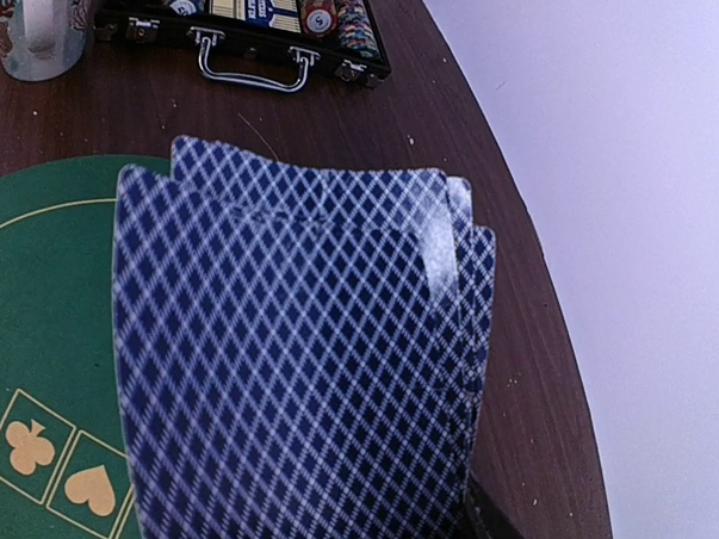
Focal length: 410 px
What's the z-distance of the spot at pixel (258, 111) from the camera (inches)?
It's about 12.8 in away.
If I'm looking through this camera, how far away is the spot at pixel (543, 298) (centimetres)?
It's roughly 46.3 cm from the lens.
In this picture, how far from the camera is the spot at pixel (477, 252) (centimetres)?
8.0 cm, roughly.
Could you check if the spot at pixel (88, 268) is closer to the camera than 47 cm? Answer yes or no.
yes
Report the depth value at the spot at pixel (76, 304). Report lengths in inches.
8.1 in from the camera.
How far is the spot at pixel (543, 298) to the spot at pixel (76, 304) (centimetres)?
Just about 47.5 cm.
